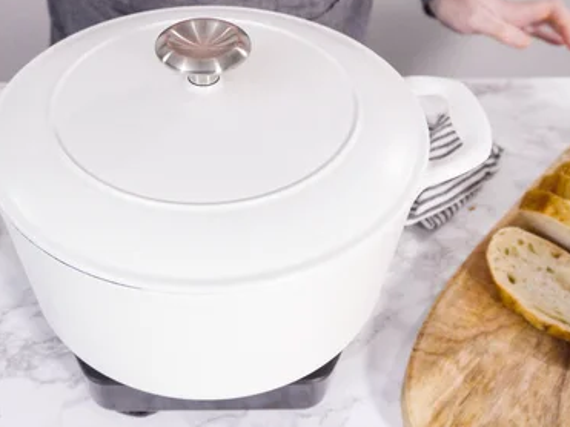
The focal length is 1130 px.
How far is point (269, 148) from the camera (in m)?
0.58
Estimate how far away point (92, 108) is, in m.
0.60
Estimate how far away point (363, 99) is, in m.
0.61
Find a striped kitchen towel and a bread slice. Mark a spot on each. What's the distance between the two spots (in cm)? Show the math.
Striped kitchen towel: pixel (455, 188), depth ≈ 78.7 cm
Bread slice: pixel (563, 292), depth ≈ 71.9 cm
Difference in the image plane ≈ 8.5 cm
Depth difference = 78.7 - 71.9 = 6.8 cm
Total distance = √(difference in the image plane² + depth difference²) = √(8.5² + 6.8²) = 10.9 cm
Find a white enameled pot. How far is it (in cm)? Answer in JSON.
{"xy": [205, 191], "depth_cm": 55.9}
